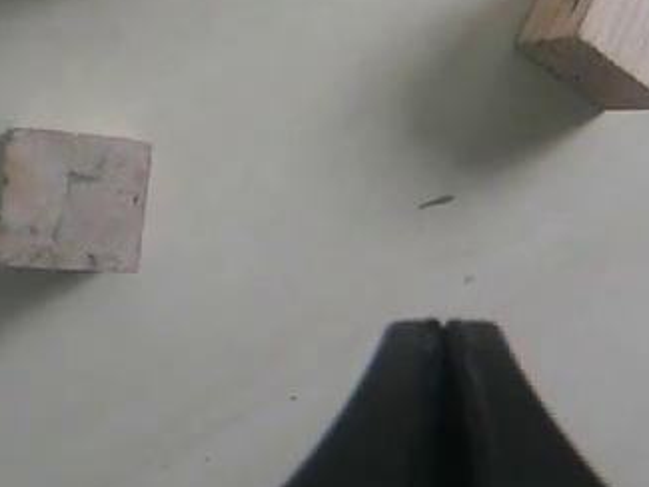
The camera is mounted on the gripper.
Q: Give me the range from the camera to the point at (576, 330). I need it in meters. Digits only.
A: 0.385
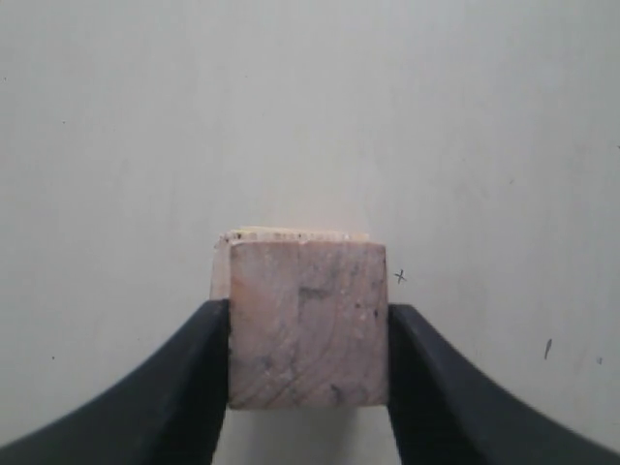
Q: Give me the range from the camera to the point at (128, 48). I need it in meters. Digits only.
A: 0.406
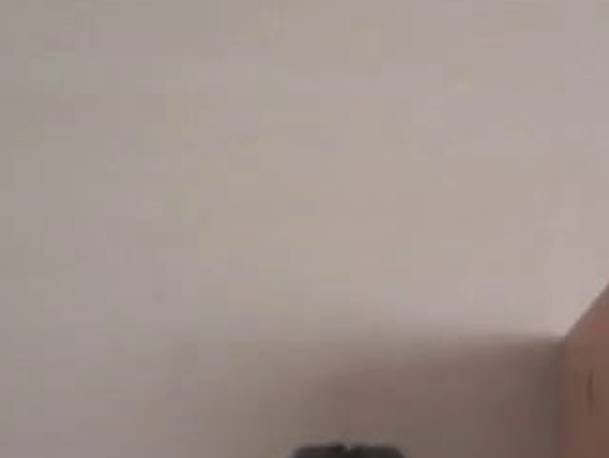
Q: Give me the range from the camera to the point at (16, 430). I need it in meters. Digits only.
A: 0.349
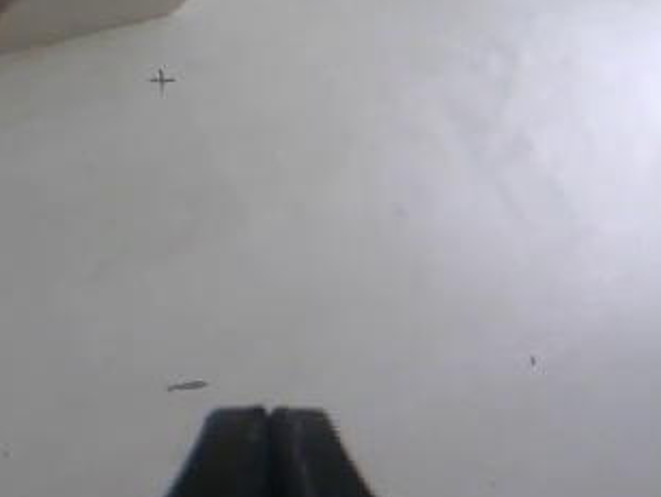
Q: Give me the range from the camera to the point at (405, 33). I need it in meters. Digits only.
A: 0.431
